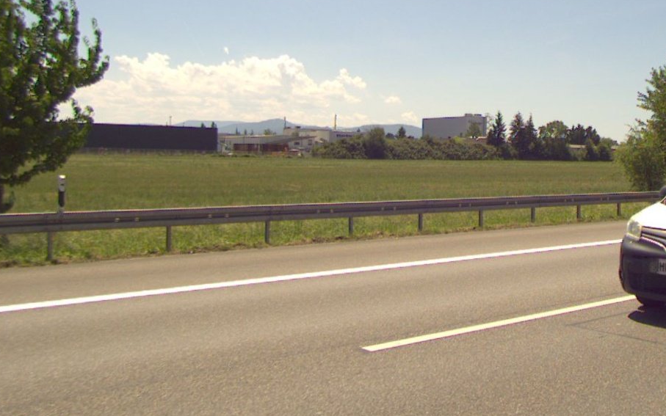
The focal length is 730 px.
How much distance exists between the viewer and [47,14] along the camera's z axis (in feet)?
57.4

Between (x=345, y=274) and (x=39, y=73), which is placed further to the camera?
(x=39, y=73)

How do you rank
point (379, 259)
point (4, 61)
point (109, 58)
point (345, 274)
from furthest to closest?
point (109, 58) > point (4, 61) > point (379, 259) > point (345, 274)

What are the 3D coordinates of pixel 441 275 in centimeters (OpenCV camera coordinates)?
(149, 89, 985)

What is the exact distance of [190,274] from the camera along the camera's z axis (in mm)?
10445

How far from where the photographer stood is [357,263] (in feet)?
37.1

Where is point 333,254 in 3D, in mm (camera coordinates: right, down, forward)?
(57, 739, 12305)

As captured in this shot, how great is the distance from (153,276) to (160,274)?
0.63 feet

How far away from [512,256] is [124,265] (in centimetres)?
601

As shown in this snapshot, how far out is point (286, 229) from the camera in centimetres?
1981

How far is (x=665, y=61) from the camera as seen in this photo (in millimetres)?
34215

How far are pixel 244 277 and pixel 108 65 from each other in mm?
10395

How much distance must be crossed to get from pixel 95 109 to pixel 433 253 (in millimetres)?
9708

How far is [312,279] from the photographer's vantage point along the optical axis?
385 inches

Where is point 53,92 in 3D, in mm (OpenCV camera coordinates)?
(-6227, -2554, 17310)

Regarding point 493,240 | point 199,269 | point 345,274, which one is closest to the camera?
point 345,274

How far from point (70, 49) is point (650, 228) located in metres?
14.0

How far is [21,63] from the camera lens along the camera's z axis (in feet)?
55.4

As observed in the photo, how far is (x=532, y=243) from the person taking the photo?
44.8 ft

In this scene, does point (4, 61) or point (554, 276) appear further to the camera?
point (4, 61)

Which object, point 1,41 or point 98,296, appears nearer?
point 98,296

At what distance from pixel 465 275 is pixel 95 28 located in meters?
12.2

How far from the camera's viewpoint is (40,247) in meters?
14.5
